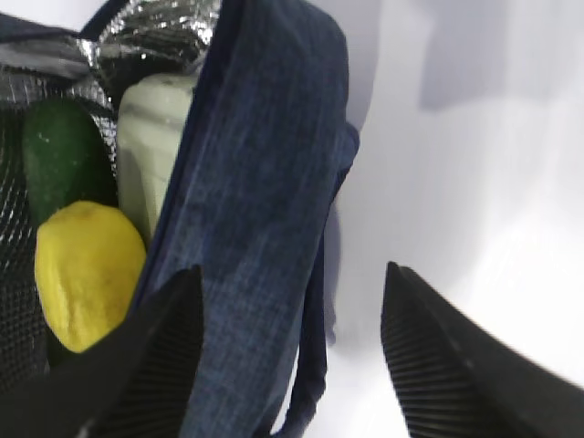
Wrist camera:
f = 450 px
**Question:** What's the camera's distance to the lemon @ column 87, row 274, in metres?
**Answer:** Roughly 0.185 m.

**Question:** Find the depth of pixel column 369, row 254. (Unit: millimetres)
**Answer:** Close to 223 mm.

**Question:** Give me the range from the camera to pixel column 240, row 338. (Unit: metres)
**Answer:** I'd estimate 0.155 m.

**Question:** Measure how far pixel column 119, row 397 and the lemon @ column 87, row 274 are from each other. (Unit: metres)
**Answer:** Close to 0.133 m.

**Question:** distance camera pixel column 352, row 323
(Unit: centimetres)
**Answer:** Maybe 23.6 cm.

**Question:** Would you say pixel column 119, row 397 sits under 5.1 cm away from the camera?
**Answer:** no

